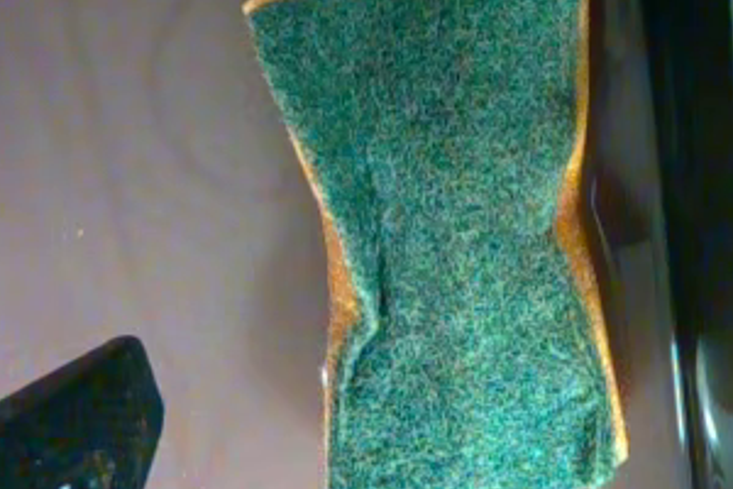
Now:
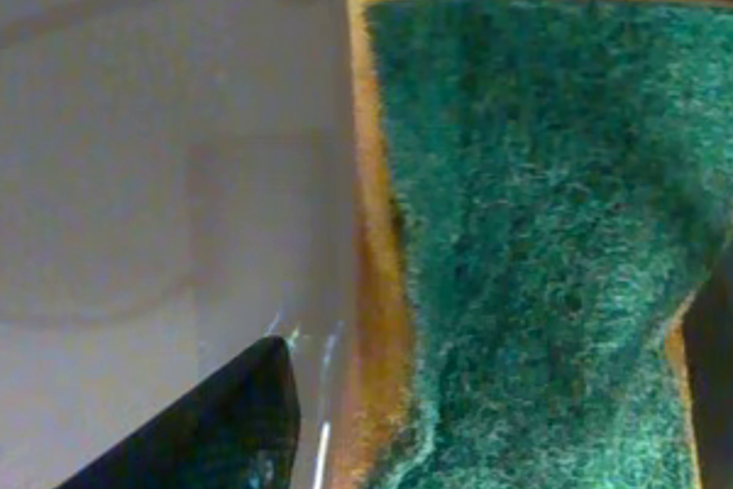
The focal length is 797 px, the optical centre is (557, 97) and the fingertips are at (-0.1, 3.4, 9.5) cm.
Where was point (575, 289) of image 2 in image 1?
[439, 194]
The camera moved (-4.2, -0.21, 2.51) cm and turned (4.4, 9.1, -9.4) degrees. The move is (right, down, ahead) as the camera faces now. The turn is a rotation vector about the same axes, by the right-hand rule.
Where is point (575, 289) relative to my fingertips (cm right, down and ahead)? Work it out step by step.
In image 1: (439, 194)
Lens distortion: small
Without the rotation = (439, 194) rotated by (-4.4, -9.1, 9.4) degrees = (283, 229)
Shift in x = 283 - 575 = -292 px
Pixels from centre = 283 - 557 = -274 px
Depth = (focal length · move right - pixels from centre · move ahead) / shift = (797 · (-4.2) - (-274) · 2.51) / (-292) = (-3347.4 - (-687.74)) / (-292) = -2659.66 / (-292) = 9.1 cm
Right of the camera = (x - centre x) · depth / focal length = (575 - 557) · 9.1 / 797 = 0.2 cm
Down from the camera = (y - centre y) · depth / focal length = (289 - 97) · 9.1 / 797 = 2.2 cm
Offset = (right, down, depth) - fingertips = (0.2, 2.2, 9.1) - (-0.1, 3.4, 9.5) = (0.3, -1.2, -0.4) cm
If I closed now, would that point be between the fingertips? maybe
